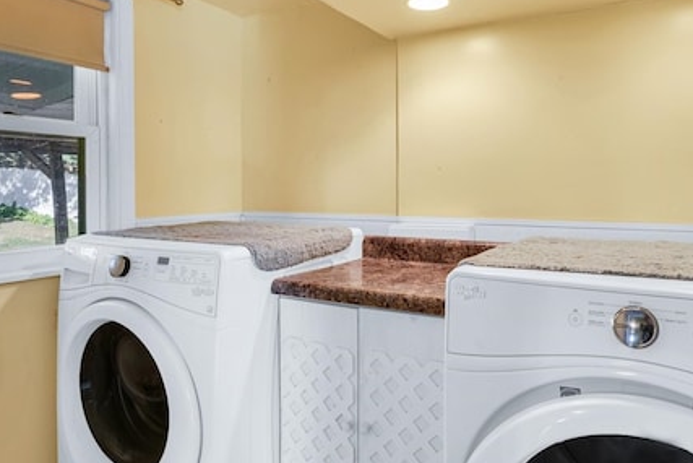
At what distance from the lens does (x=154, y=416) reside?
1.52m

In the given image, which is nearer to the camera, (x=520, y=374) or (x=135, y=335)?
(x=520, y=374)

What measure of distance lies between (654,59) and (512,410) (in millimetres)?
1297

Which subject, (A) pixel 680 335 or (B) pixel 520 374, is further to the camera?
(B) pixel 520 374

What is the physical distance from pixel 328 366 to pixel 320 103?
51.5 inches

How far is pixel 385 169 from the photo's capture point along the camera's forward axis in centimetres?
206

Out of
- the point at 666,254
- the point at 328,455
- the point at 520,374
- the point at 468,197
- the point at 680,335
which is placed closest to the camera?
the point at 680,335

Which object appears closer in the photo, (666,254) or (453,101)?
(666,254)

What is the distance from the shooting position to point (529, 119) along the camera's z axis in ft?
5.55

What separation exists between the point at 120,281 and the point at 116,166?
73cm

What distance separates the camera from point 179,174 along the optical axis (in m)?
2.24

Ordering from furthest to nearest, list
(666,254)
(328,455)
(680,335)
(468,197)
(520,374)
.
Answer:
1. (468,197)
2. (328,455)
3. (666,254)
4. (520,374)
5. (680,335)

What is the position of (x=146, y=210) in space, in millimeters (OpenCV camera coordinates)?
(-812, -99, 2125)

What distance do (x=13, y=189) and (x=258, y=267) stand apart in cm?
100

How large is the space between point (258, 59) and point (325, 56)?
0.41 m

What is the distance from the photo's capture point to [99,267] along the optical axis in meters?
1.49

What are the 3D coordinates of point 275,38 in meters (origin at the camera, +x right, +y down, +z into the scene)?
(-0.34, -0.96, 2.35)

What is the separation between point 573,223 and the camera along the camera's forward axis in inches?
64.1

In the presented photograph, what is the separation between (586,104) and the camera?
5.16 ft

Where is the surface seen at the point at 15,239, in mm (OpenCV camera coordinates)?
(-1099, 15, 1795)

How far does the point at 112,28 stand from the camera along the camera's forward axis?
6.35 feet

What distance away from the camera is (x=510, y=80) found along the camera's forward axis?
1724 mm

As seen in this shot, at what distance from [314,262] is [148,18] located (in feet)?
4.26
